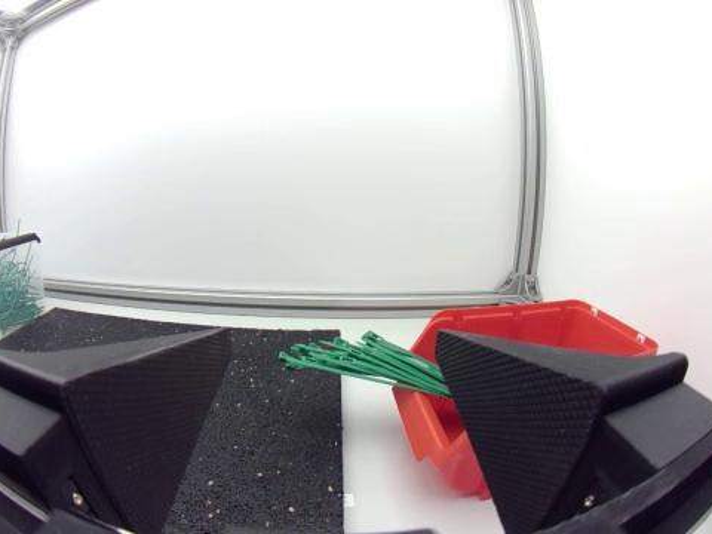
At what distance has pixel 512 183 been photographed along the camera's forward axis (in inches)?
24.06

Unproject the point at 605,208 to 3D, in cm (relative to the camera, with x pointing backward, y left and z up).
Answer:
(-40.0, -37.8, 8.2)

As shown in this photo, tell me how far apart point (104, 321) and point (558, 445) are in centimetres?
65.3

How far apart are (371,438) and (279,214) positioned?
430 millimetres

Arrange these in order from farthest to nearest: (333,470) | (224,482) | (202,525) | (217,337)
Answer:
(333,470)
(224,482)
(202,525)
(217,337)

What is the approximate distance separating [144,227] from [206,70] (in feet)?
1.124

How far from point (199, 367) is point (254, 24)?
2.165 ft

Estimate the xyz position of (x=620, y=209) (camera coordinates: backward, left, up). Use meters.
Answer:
(-0.366, -0.379, 0.075)

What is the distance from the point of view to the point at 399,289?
0.656m

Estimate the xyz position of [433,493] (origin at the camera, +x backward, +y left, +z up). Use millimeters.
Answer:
(-236, -69, -194)

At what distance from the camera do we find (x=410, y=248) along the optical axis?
63.6 cm

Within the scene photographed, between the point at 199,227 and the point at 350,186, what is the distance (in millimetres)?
303

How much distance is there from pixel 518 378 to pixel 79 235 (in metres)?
0.857

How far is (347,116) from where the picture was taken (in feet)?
1.850

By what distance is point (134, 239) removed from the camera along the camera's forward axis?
598mm

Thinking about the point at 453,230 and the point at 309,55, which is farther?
the point at 453,230

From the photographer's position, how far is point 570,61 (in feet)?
1.352

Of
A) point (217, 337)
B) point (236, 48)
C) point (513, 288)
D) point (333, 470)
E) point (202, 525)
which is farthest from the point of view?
point (513, 288)

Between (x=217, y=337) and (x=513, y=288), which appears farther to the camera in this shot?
(x=513, y=288)

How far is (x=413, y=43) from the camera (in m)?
0.530

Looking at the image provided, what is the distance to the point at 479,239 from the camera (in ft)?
2.092

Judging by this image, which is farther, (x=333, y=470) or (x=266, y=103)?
(x=266, y=103)

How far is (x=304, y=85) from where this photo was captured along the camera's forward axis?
1.782 ft
